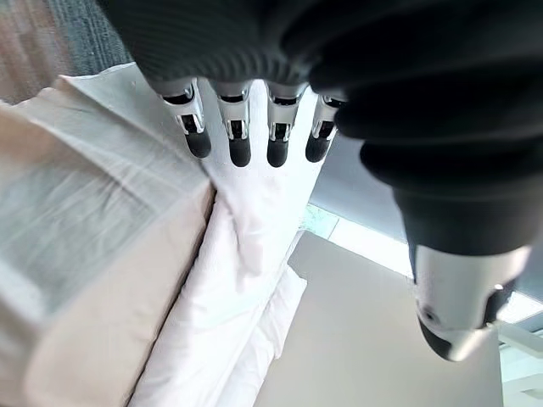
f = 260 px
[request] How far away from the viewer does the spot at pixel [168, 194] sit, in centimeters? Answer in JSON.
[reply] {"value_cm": 32.8}
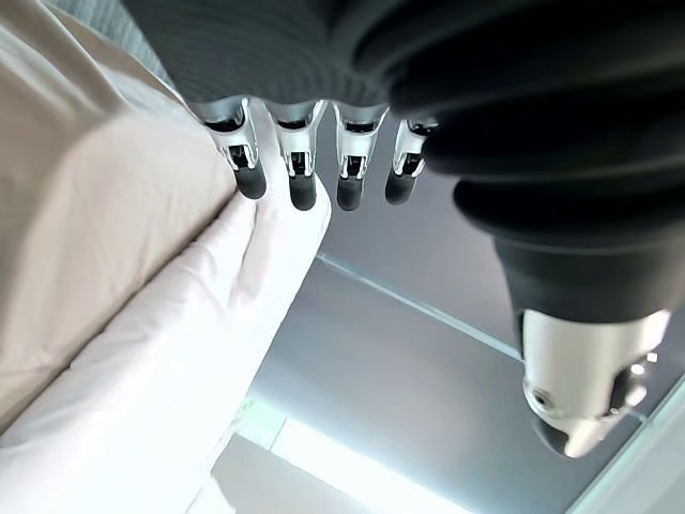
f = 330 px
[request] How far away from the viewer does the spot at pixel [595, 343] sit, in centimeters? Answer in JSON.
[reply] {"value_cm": 7.7}
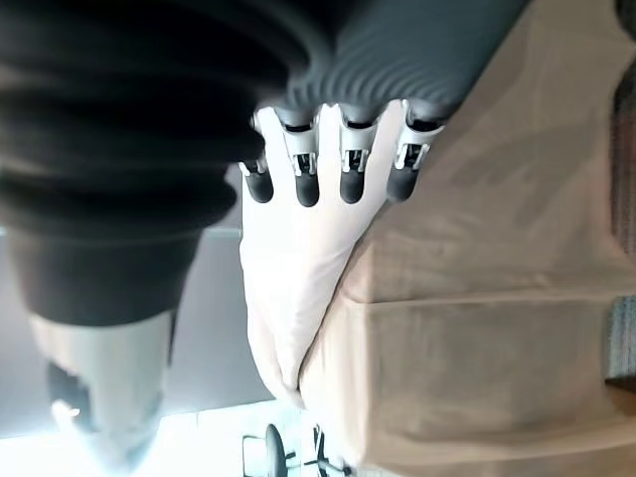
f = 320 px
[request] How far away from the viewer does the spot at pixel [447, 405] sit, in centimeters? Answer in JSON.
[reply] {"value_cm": 39.7}
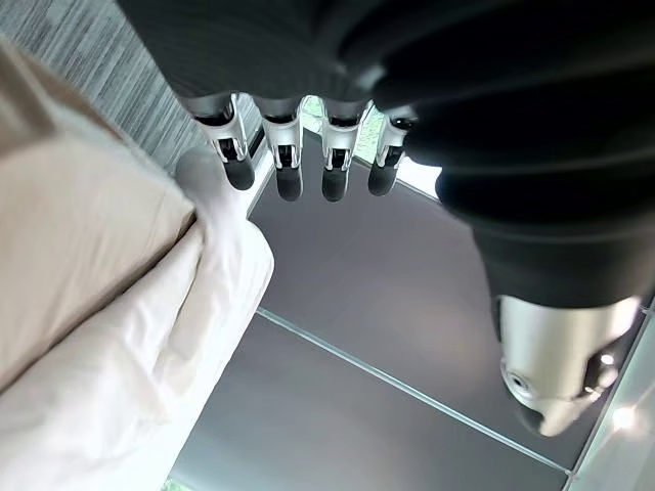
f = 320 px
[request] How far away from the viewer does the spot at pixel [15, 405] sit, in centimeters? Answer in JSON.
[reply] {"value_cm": 32.0}
